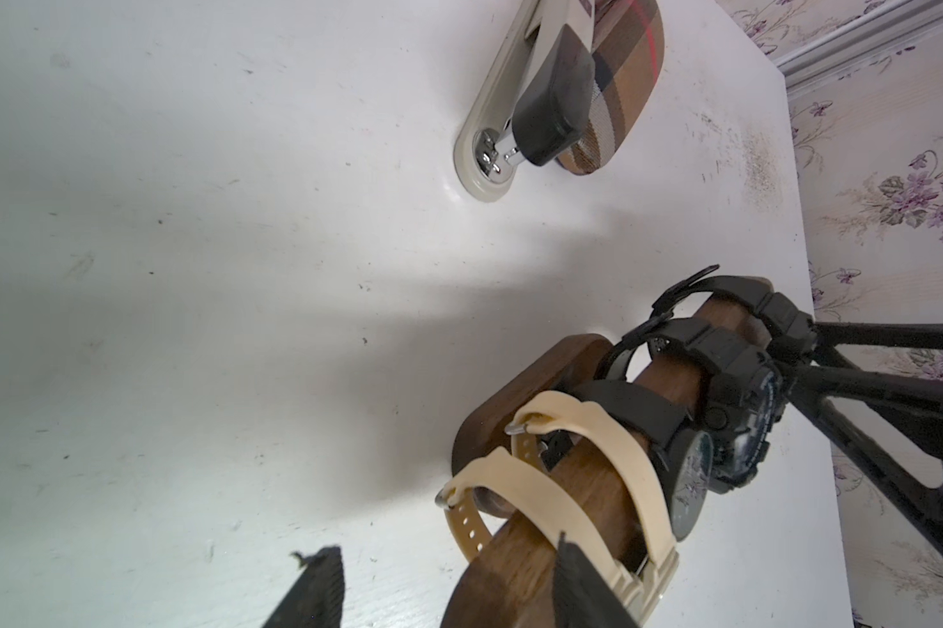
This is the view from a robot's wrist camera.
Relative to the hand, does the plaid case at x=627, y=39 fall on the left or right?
It's right for the plaid case at x=627, y=39.
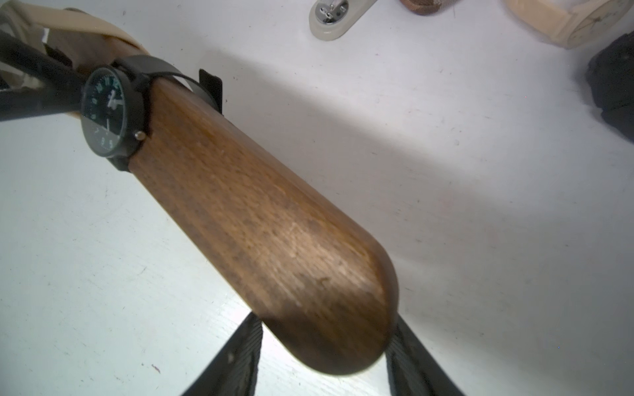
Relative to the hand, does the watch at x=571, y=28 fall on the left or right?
It's right for the watch at x=571, y=28.
